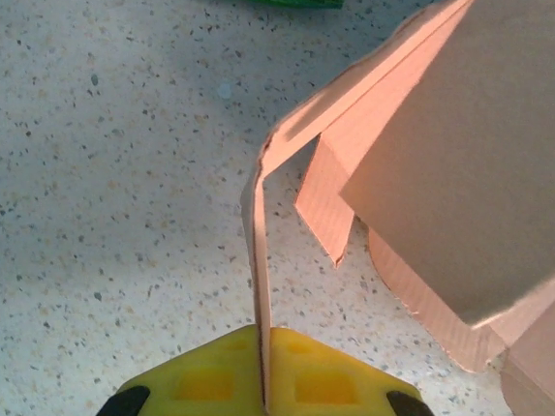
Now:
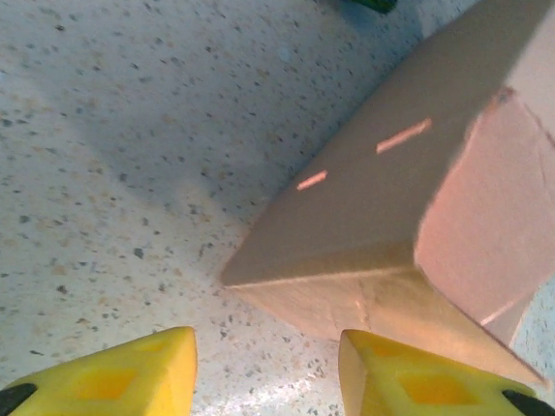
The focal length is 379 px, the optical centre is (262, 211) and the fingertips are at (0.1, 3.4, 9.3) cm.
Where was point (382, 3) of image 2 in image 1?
[326, 0]
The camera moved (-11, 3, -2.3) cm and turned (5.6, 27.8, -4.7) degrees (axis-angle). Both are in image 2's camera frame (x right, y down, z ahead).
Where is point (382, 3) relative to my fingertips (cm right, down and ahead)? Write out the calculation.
Same point in image 1: (326, 0)
Lens distortion: small
With the camera's turn undone = (326, 0) rotated by (-5.6, -27.8, 4.7) degrees = (155, 40)
Shift in x = 155 - 382 = -227 px
Pixels from centre = 155 - 262 = -107 px
Depth = (focal length * move right - pixels from centre * move ahead) / shift = (379 * (-11) - (-107) * (-2.3)) / (-227) = (-4169 - 246.1) / (-227) = -4415.1 / (-227) = 19.4 cm
Right of the camera: about 6.2 cm
Down from the camera: about -10.8 cm
From the fingertips = (right, down, depth) - fingertips = (6.2, -10.8, 19.4) - (0.1, 3.4, 9.3) = (6.1, -14.2, 10.1) cm
Between the fingers? no
